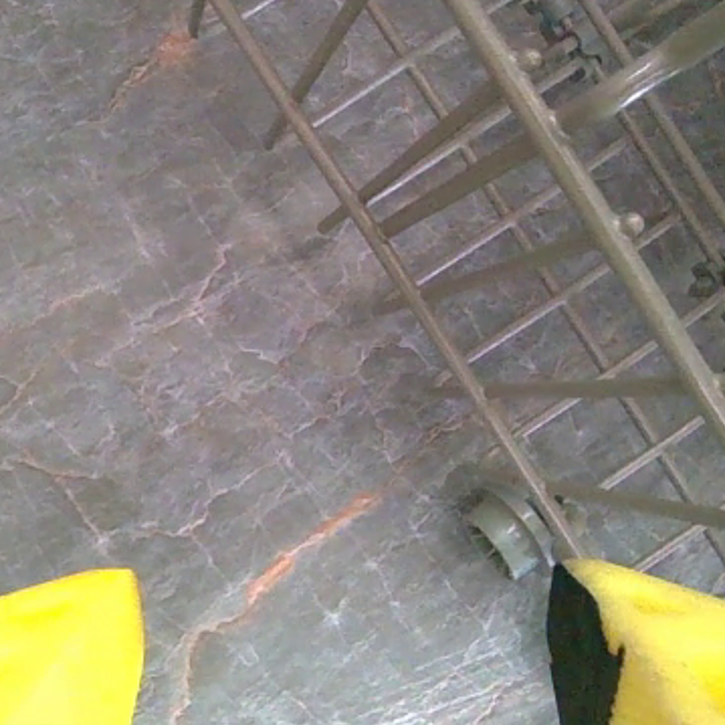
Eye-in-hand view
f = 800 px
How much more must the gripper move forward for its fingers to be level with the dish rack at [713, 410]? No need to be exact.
approx. 3 centimeters

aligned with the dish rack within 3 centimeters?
no

